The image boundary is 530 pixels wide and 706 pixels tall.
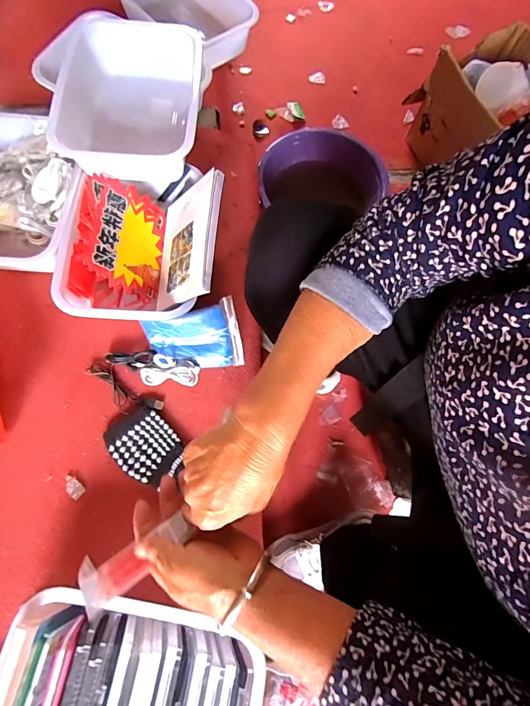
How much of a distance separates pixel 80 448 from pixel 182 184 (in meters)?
0.47

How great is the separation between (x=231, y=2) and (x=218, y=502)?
99.4 centimetres

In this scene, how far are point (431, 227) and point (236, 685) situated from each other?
1.636 feet

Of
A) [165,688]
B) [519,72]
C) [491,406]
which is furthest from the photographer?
[519,72]

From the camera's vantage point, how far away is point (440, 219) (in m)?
0.23

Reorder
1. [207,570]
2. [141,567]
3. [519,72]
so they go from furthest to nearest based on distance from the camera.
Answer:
[519,72], [141,567], [207,570]

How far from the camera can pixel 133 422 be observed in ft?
1.71

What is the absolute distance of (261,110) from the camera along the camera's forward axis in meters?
0.96

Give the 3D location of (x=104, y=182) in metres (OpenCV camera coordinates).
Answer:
(-0.252, -0.268, 0.538)

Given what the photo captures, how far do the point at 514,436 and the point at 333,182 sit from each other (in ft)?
2.65

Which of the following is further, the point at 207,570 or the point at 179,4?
the point at 179,4

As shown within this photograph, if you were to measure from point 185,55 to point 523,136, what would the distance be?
25.16 inches

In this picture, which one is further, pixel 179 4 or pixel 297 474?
pixel 179 4

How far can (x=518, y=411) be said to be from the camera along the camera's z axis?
210 millimetres

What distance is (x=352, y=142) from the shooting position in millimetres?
813

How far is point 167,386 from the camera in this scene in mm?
546

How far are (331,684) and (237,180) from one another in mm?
734

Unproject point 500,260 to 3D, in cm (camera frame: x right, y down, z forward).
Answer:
(14.5, -5.7, 21.2)

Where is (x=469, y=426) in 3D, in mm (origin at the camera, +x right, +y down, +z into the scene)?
(144, 51, 242)

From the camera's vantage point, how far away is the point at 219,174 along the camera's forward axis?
0.53 meters

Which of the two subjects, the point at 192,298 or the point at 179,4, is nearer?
the point at 192,298

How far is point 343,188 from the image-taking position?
2.859 ft

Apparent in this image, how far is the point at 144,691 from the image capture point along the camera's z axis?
0.37m
